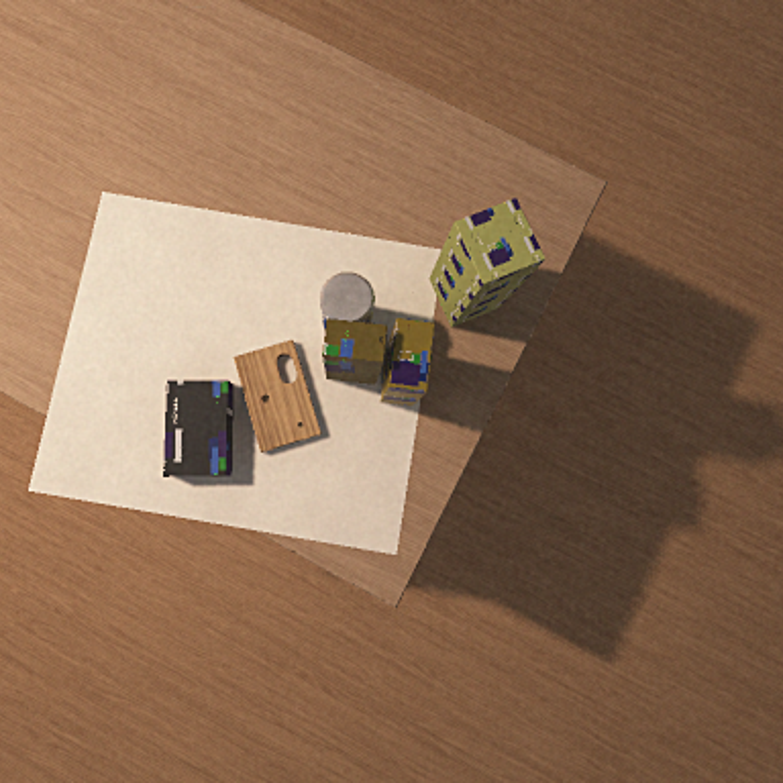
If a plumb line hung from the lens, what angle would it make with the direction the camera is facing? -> 9°
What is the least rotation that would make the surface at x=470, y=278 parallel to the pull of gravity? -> 1°
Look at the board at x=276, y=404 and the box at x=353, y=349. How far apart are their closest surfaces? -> 1.1 in
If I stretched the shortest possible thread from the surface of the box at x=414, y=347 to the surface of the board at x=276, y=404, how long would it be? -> 3.5 in
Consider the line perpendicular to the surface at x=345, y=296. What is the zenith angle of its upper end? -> 0°
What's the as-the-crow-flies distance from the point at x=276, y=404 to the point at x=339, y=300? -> 7.0 in
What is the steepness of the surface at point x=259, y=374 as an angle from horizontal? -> 0°
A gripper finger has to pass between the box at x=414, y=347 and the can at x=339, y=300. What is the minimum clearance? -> 1.2 in
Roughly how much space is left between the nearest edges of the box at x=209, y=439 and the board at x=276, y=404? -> 0.5 in
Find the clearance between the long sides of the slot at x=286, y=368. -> 0.9 in
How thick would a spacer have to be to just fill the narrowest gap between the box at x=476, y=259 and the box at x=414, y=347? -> 2.2 in
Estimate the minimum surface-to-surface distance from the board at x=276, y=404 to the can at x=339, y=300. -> 1.8 in
